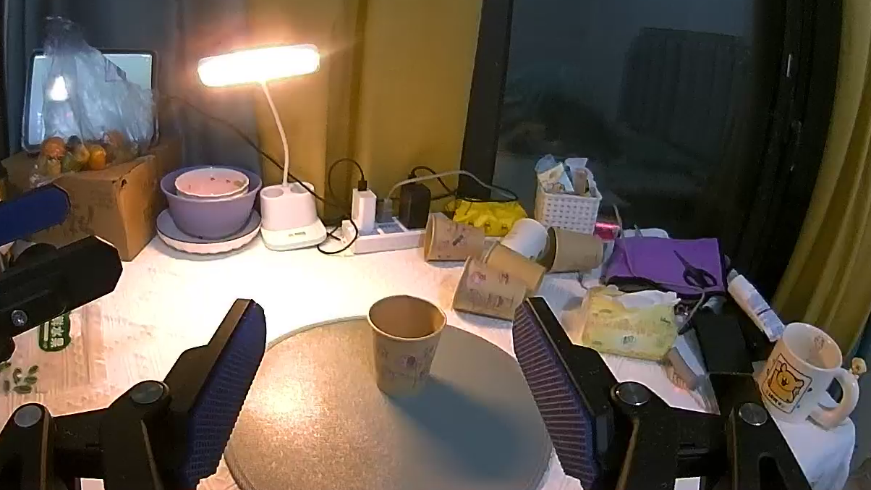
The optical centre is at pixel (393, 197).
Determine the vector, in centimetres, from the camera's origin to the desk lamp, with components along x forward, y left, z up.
(70.5, 15.7, -5.6)
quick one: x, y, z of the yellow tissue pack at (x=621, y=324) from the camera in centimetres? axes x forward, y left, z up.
(44.8, -26.7, -15.7)
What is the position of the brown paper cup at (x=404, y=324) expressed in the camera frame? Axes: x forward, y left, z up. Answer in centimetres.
(42.9, -1.5, -13.5)
